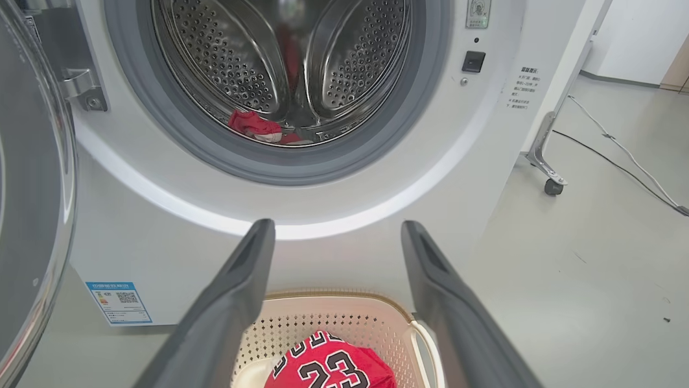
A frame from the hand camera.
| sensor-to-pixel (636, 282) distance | 0.756 metres |
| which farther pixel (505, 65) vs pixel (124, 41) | pixel (505, 65) |
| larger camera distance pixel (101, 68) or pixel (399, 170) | pixel (399, 170) |
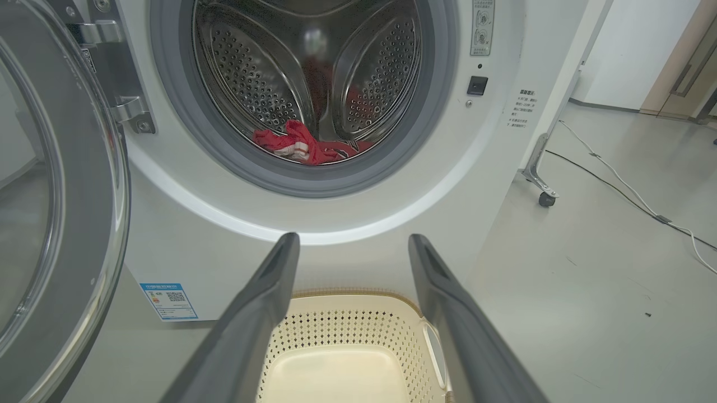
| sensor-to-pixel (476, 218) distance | 0.432 metres |
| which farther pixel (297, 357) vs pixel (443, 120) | pixel (297, 357) |
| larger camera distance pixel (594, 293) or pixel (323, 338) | pixel (594, 293) |
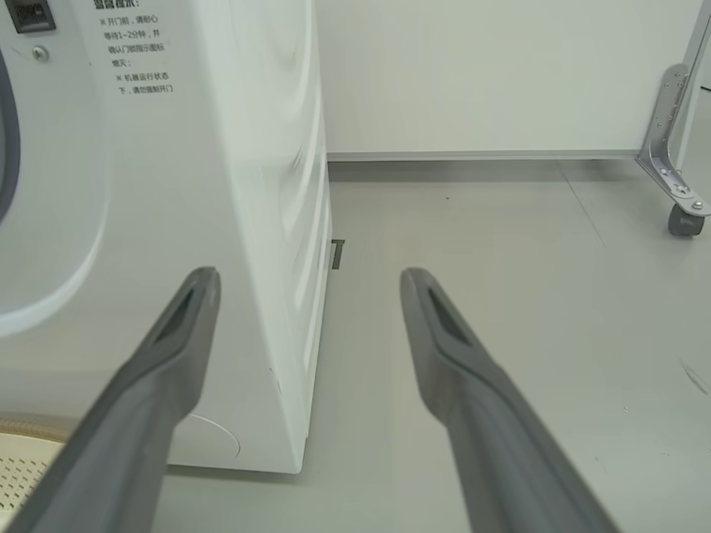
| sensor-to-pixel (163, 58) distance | 0.218 metres |
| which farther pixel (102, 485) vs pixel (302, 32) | pixel (302, 32) |
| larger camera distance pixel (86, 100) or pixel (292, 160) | pixel (292, 160) |
